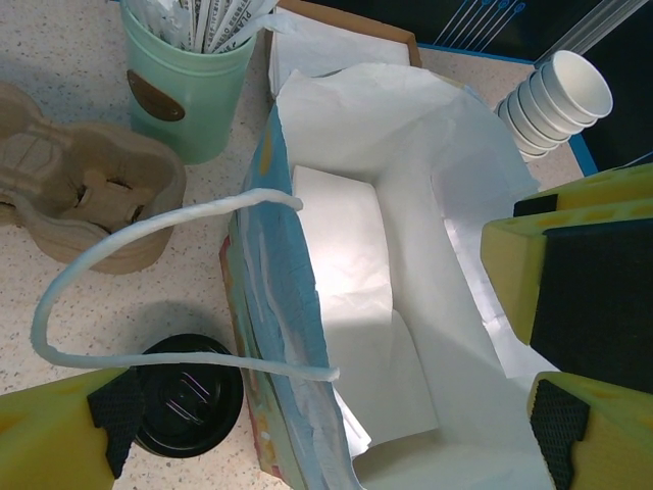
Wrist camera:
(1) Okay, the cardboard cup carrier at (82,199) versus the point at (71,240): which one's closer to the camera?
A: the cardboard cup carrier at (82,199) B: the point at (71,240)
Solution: B: the point at (71,240)
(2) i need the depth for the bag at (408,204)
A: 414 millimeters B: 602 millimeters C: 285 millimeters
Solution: C: 285 millimeters
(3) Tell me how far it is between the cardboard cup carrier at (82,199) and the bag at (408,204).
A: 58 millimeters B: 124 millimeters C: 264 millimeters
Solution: C: 264 millimeters
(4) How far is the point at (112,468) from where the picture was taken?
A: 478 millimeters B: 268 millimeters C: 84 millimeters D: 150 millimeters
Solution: C: 84 millimeters
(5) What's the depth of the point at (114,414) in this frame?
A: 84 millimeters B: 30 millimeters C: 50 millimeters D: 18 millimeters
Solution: A: 84 millimeters
